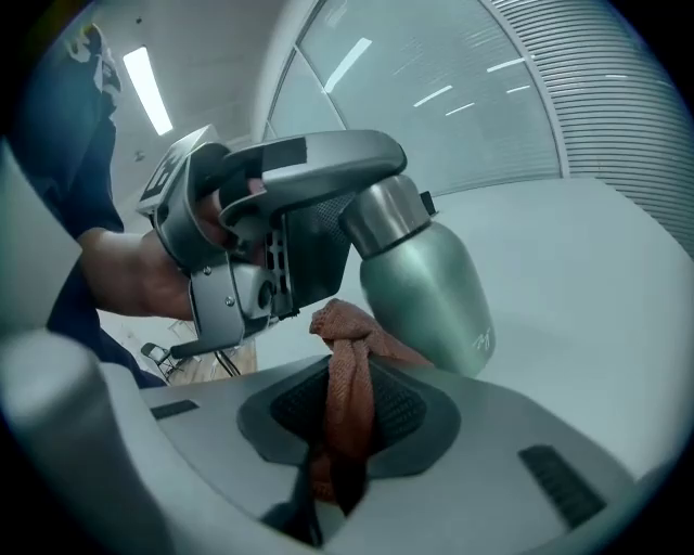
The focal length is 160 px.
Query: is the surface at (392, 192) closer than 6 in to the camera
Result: yep
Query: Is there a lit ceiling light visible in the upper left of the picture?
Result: Yes, there is.
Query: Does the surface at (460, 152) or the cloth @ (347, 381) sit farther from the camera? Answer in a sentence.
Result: It's the surface at (460, 152).
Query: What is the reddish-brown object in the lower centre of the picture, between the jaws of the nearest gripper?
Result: It appears to be a piece of textured cloth.
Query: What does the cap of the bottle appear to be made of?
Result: Brushed metal
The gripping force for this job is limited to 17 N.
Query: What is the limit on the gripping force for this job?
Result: 17 N
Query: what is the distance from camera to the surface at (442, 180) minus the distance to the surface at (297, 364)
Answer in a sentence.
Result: It's 25.4 in farther away.
